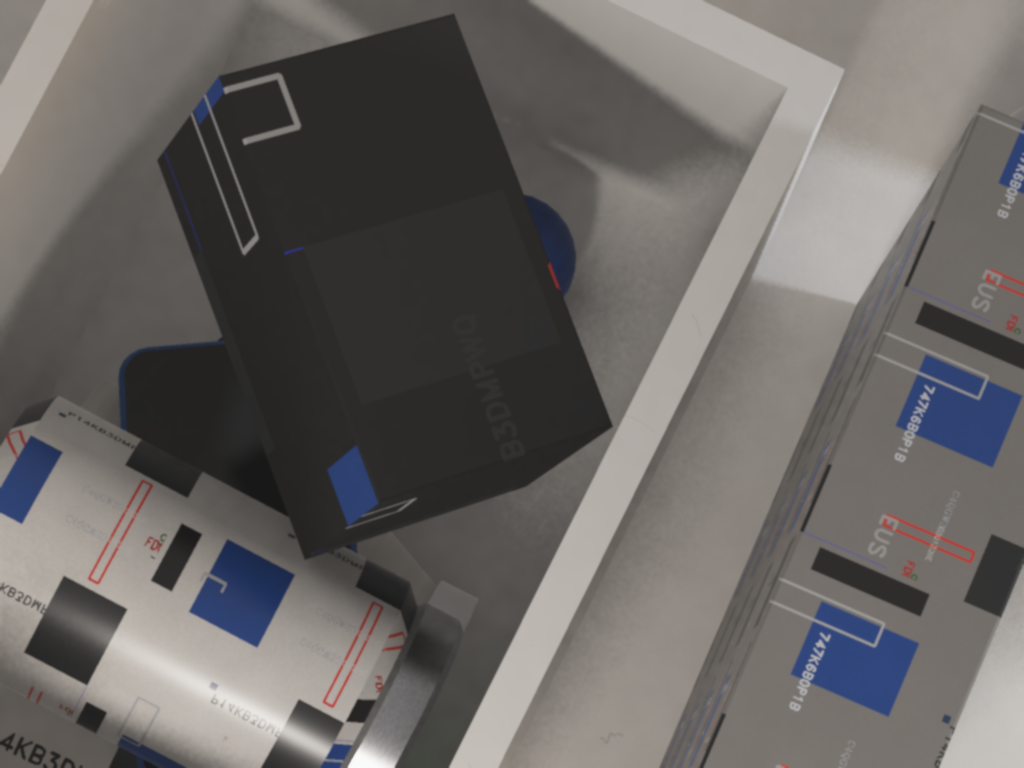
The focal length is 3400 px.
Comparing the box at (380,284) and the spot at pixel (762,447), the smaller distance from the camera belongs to the box at (380,284).
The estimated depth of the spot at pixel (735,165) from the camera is 1.022 m.
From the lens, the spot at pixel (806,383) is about 1.121 m away.
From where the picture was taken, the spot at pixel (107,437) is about 0.953 m away.
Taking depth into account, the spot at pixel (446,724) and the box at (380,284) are 0.244 m apart.
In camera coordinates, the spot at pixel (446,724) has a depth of 1.101 m.
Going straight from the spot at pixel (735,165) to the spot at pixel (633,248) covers 0.108 m.
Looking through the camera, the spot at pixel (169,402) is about 1.055 m away.
